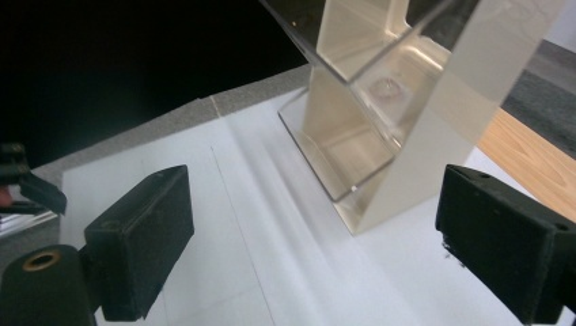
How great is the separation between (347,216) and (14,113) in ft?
3.724

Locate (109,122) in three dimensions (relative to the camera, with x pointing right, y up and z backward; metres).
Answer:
(-0.663, 0.148, -1.093)

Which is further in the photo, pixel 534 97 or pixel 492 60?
pixel 534 97

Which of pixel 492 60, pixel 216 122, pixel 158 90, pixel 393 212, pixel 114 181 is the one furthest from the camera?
pixel 158 90

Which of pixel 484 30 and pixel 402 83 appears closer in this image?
pixel 484 30

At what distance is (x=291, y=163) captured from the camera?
370 millimetres

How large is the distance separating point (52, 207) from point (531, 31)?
382 millimetres

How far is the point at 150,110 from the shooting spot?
44.68 inches

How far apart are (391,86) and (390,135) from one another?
0.043 m

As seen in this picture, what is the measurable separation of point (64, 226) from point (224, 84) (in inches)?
37.30

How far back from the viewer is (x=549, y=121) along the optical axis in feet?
3.910

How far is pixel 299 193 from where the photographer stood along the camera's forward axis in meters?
0.344

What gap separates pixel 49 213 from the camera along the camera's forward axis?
115.1cm

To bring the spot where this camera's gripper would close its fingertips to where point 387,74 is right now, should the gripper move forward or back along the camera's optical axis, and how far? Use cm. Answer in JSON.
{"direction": "forward", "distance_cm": 6.7}

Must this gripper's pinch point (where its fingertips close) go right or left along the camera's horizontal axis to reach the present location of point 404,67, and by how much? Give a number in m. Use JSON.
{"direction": "right", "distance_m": 0.063}

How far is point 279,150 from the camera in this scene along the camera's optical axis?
1.268ft

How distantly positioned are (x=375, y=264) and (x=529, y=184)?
216mm

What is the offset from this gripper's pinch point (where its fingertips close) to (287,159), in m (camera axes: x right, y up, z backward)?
(-0.009, 0.010, -0.262)

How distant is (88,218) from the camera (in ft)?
1.149

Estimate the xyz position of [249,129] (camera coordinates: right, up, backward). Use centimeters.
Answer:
(-5.3, 4.6, -41.3)

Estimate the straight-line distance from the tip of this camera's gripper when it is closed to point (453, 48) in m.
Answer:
0.119

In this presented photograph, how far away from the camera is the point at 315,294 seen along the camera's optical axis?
27.6 centimetres

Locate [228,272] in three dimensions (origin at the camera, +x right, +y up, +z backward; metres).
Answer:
(-0.059, -0.110, -0.297)

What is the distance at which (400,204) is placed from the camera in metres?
0.296

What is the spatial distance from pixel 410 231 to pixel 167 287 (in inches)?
9.93

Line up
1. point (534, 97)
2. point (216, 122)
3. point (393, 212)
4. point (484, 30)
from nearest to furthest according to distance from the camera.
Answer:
point (484, 30) → point (393, 212) → point (216, 122) → point (534, 97)

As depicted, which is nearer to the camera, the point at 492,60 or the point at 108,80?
the point at 492,60
